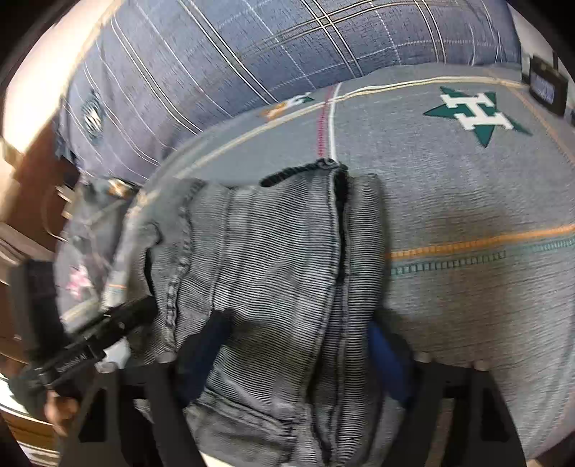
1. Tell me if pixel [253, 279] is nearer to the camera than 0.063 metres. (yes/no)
no
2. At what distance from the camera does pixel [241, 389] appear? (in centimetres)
11.3 centimetres
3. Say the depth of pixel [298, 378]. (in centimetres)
10.4 centimetres
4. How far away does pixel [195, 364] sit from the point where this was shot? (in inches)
2.9 inches
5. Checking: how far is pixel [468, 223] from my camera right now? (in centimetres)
10.9 centimetres
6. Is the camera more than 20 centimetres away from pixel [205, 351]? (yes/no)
no
